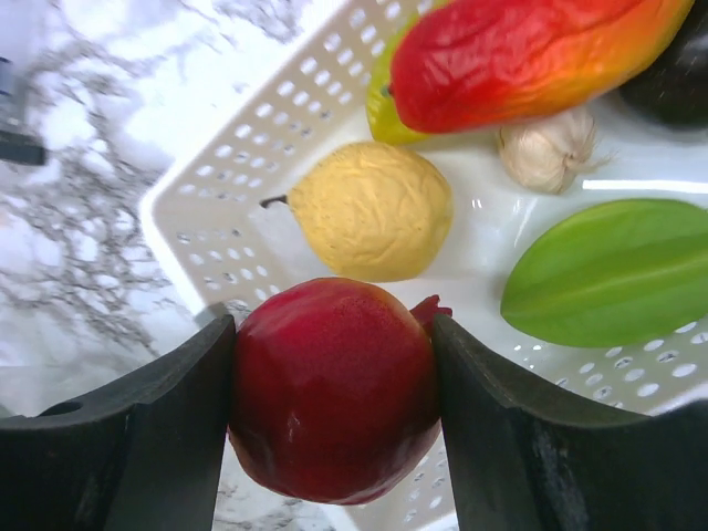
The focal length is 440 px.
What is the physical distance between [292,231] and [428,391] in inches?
7.40

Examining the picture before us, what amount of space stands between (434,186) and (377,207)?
0.029m

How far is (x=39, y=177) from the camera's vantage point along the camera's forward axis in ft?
1.163

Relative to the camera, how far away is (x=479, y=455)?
9.2 cm

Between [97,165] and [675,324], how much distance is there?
385mm

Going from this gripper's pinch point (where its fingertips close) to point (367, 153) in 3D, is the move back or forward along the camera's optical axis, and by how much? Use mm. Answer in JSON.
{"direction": "forward", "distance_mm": 51}

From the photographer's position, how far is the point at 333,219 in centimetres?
20.0

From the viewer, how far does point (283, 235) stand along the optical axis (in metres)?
0.289

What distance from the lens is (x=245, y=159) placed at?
236 millimetres

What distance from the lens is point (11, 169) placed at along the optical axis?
1.193ft

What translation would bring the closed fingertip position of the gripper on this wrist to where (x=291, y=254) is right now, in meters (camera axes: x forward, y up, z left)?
(0.140, 0.028, 0.037)

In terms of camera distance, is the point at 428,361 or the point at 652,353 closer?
the point at 428,361

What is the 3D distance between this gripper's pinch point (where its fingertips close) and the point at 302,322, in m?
0.036

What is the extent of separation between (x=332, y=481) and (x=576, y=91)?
6.17 inches

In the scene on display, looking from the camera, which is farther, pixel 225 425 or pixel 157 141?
pixel 157 141

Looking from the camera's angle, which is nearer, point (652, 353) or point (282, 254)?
point (652, 353)

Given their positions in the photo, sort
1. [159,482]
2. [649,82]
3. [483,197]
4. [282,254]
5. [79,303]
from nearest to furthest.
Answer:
[159,482]
[649,82]
[483,197]
[282,254]
[79,303]

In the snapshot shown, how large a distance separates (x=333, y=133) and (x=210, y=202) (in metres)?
0.085

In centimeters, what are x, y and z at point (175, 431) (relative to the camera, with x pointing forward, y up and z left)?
(8.7, -3.3, 3.6)

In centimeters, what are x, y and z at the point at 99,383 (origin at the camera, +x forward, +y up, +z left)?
(35.4, -9.5, 21.2)

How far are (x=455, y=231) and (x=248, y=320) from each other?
6.19 inches

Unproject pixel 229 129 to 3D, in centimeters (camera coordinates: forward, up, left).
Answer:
(20.6, 6.6, 6.1)

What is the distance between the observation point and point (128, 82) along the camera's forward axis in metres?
0.319

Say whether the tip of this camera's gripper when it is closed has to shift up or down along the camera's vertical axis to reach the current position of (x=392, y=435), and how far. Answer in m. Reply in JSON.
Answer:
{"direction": "down", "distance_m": 0.023}

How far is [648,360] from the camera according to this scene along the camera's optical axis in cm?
18.8

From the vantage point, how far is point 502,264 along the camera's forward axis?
247 millimetres

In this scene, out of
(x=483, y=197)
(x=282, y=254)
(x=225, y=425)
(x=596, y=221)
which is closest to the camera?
(x=225, y=425)
